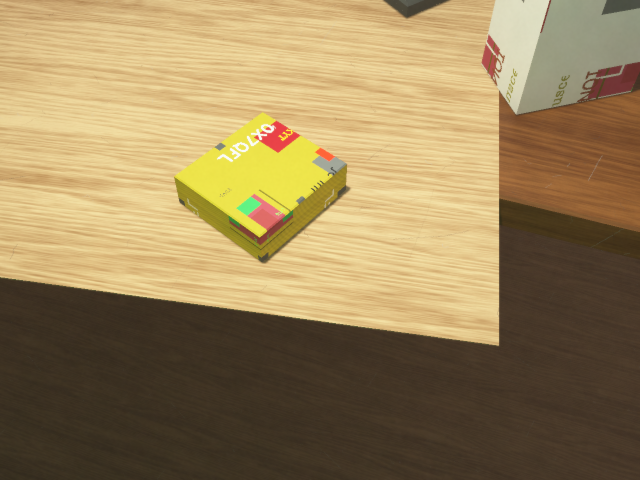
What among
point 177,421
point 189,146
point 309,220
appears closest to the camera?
point 309,220

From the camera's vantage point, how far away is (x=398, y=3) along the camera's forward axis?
59.8 centimetres

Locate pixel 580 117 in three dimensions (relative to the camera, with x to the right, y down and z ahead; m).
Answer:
(0.191, -0.090, 0.526)

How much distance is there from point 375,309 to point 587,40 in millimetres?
241

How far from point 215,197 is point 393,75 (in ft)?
0.640

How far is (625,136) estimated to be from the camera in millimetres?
514

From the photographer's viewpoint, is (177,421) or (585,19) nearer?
(585,19)

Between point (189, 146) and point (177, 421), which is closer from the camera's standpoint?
point (189, 146)

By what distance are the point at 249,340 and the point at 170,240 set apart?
2.408 feet

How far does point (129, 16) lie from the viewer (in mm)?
599

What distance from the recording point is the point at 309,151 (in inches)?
18.24

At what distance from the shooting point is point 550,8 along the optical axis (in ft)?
1.498

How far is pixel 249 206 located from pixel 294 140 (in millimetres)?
63

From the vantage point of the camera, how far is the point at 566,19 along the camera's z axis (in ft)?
1.535

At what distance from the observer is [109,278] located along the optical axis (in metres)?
0.431

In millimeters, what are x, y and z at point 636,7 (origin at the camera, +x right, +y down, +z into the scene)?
(210, -155, 478)

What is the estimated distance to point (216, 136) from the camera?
50.9 cm

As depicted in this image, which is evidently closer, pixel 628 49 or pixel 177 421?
pixel 628 49

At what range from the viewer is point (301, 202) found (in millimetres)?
437

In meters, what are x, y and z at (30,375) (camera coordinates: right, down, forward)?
(-0.452, 0.212, 1.122)

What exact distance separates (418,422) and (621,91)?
668 millimetres

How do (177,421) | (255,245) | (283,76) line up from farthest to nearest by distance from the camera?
(177,421) > (283,76) > (255,245)

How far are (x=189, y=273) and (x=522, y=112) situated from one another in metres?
0.270
